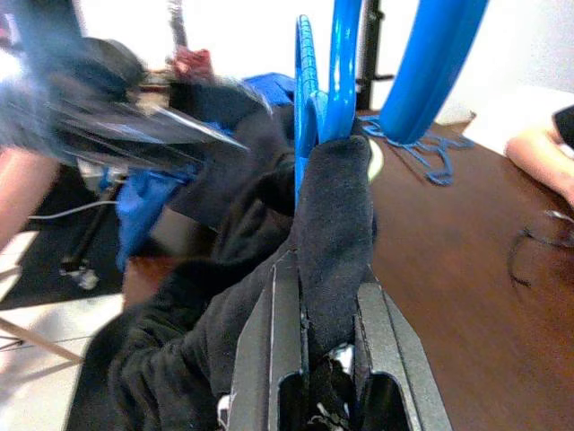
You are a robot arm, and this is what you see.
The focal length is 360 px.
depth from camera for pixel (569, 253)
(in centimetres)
I'd estimate 39.1 centimetres.
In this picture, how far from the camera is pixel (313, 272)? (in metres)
Looks like 0.079 metres.
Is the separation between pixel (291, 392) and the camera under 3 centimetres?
No
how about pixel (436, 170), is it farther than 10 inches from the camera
Yes
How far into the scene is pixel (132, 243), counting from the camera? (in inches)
That's 16.2 inches.
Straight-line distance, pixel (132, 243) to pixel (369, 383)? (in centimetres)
39.6 centimetres
